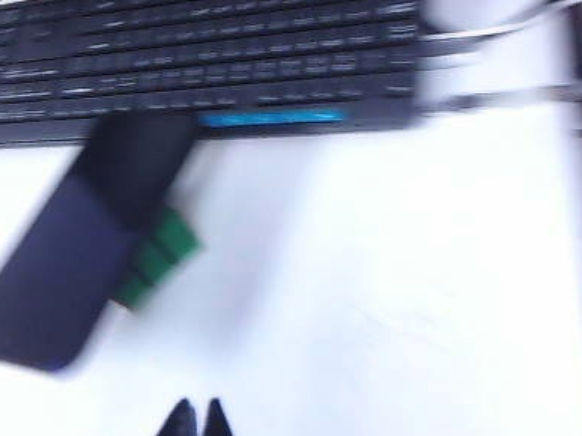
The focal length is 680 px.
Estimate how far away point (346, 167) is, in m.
0.42
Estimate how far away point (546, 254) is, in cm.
34.1
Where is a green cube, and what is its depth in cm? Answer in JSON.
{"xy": [164, 244], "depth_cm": 40.0}
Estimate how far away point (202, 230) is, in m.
0.43
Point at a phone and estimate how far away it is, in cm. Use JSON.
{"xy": [80, 238], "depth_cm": 36.9}
